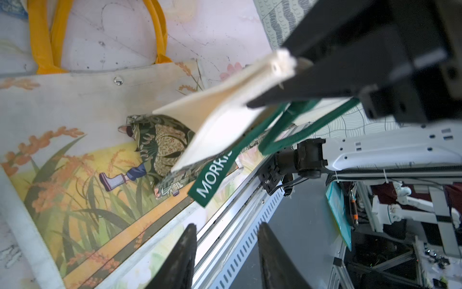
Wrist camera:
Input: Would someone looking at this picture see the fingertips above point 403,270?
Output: yes
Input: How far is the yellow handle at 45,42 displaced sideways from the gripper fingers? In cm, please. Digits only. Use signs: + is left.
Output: +21.9
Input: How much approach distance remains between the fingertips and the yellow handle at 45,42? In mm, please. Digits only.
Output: 161
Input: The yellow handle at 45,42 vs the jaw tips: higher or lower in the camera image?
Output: higher
